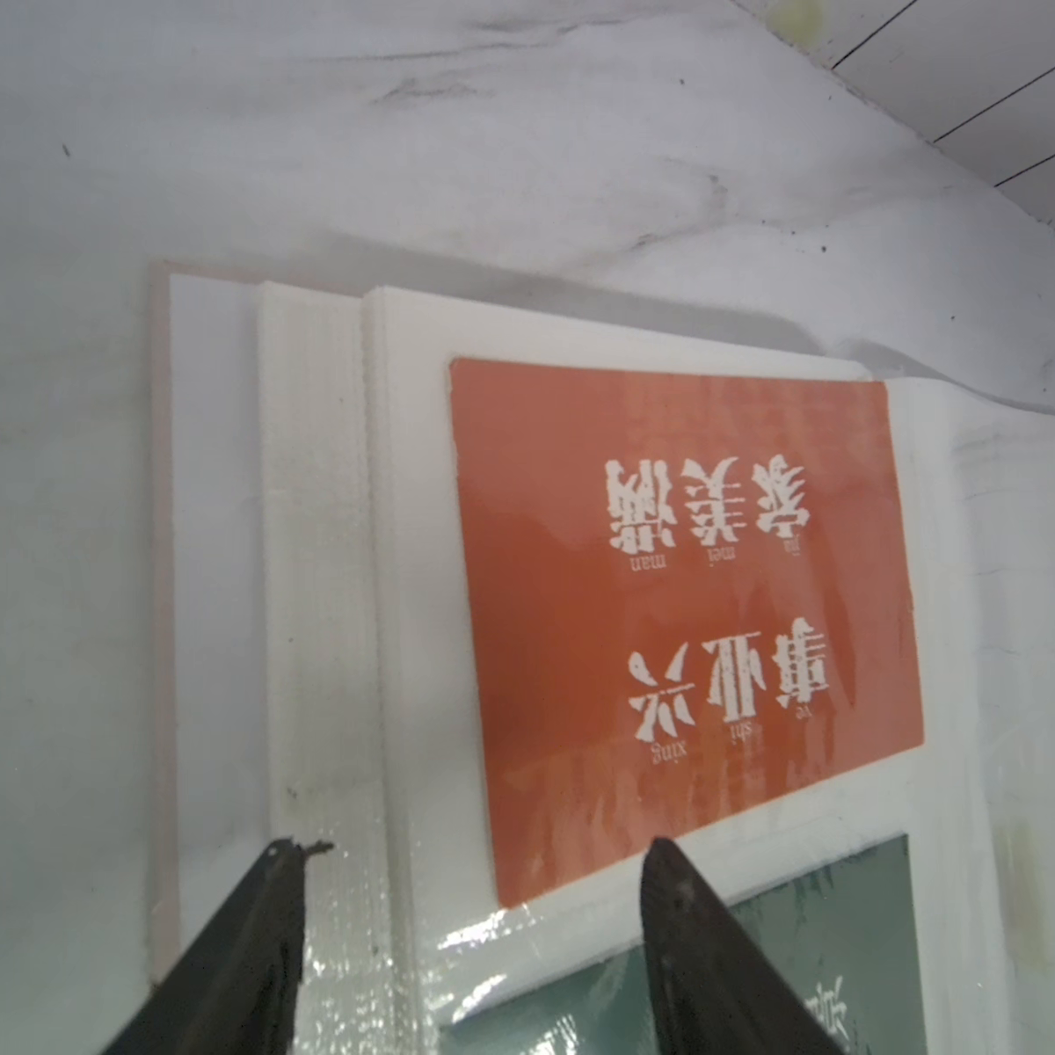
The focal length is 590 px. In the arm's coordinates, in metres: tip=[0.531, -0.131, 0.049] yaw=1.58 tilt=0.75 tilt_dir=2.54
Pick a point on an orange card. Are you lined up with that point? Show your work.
Orange card: at (684, 622)
Going straight down, the gripper lands at: (426, 839)
Offset right in the picture ≈ 0.063 m
Offset up in the picture ≈ 0.035 m
Picture right, in the arm's axes = (cos(yaw), sin(yaw)) = (cos(1.58), sin(1.58)) = (-0.009, 1.000)
Picture up, in the arm's axes = (-sin(yaw), cos(yaw)) = (-1.000, -0.009)
Move = offset right * picture right + offset up * picture up = 0.063 * (-0.009, 1.000) + 0.035 * (-1.000, -0.009) = (-0.036, 0.063) m
New position = tip + move = (0.531, -0.131) + (-0.036, 0.063) = (0.495, -0.068) m
Length of the move = sqrt((-0.036)^2 + 0.063^2) = 0.073 m
Lined up (within 0.02 m)? 0.073 >= 0.02, so no
